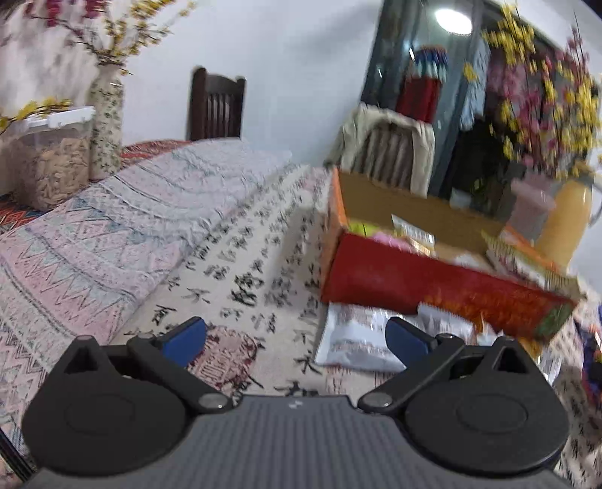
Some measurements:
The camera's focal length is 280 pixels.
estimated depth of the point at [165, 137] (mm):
707
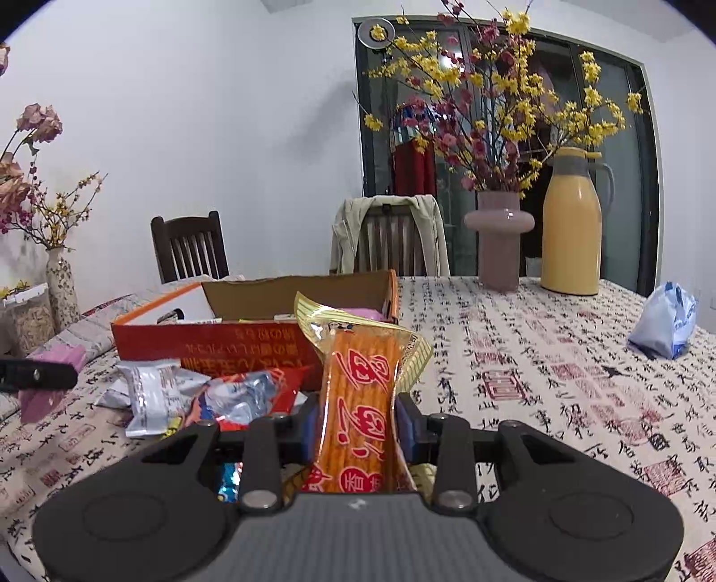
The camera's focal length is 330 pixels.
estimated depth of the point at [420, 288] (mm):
665
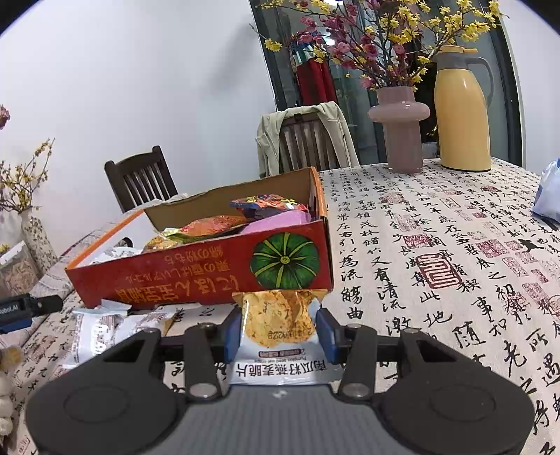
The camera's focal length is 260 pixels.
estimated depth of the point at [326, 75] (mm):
1213
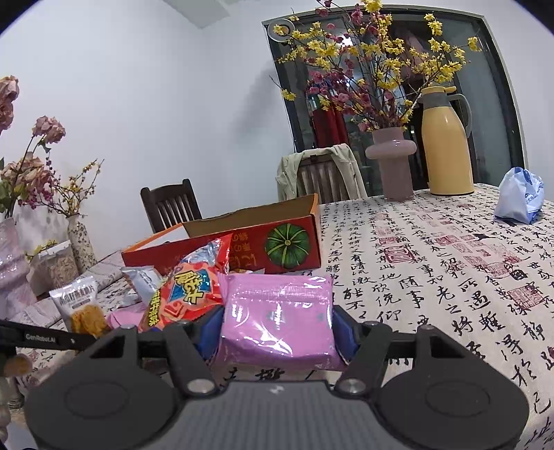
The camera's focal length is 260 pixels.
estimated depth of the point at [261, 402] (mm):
49
